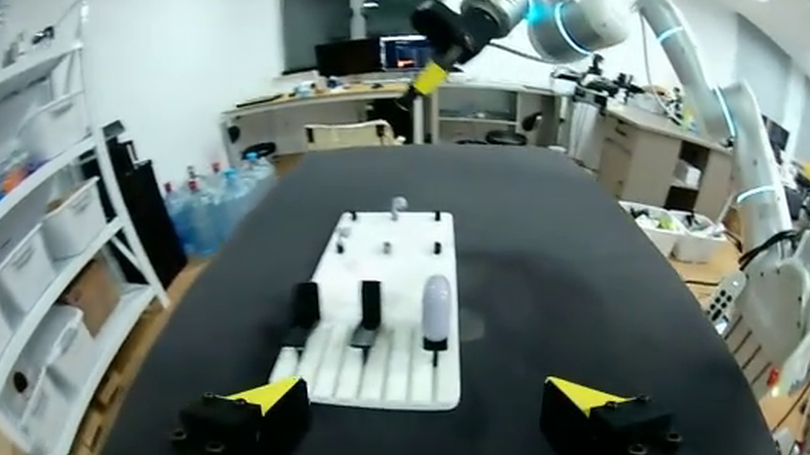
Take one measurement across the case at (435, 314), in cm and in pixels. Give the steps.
Physical size ≈ 6.0 cm
Endpoints: (434, 351), (438, 274)
Apparent size = √((438 - 434)² + (351 - 274)²) = 77 px
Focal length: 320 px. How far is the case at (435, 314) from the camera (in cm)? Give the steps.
Distance = focal length × physical size / apparent size = 320 × 6.0 / 77 = 24.9 cm
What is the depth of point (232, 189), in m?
1.561
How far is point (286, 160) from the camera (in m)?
2.711
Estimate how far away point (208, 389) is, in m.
0.234
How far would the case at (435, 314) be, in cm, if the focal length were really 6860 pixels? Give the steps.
Distance = focal length × physical size / apparent size = 6860 × 6.0 / 77 = 534.5 cm
